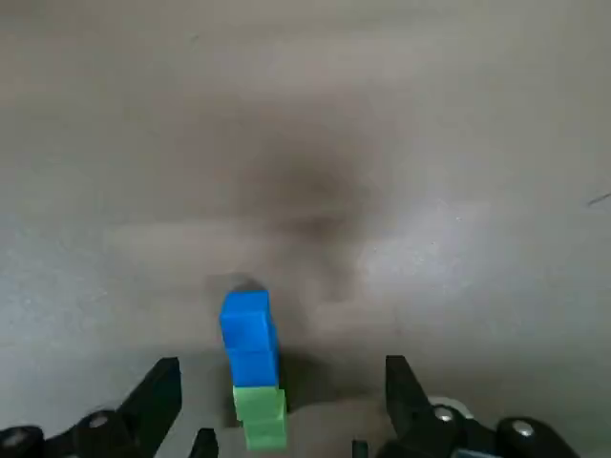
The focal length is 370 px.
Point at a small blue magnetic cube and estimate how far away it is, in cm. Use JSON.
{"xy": [246, 324], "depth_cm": 14.8}
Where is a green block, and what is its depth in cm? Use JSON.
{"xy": [258, 405], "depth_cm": 16.4}
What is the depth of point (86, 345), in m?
0.176
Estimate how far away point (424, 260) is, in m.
0.169
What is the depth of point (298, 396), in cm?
19.0
